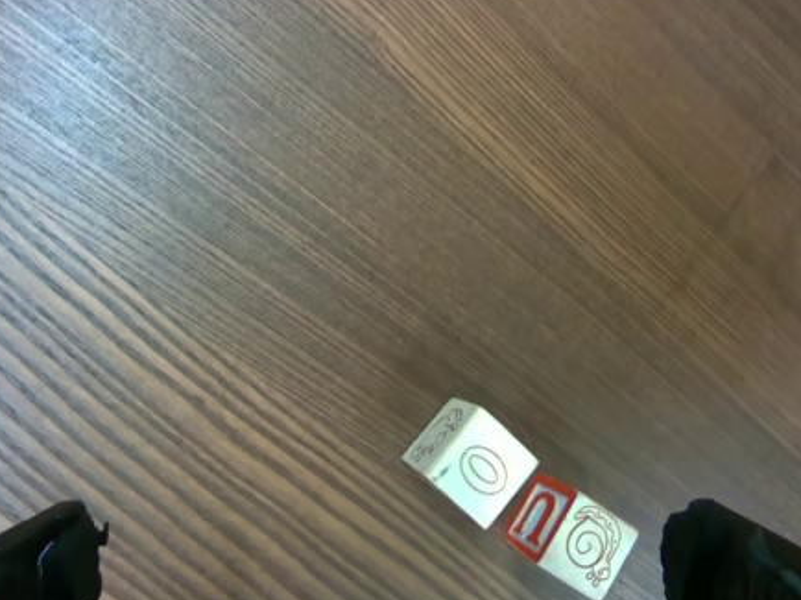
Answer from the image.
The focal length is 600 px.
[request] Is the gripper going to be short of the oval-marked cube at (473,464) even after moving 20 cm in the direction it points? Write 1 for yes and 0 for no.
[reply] 0
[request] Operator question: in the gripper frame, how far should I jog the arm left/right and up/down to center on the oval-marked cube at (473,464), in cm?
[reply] right: 2.8 and down: 5.7
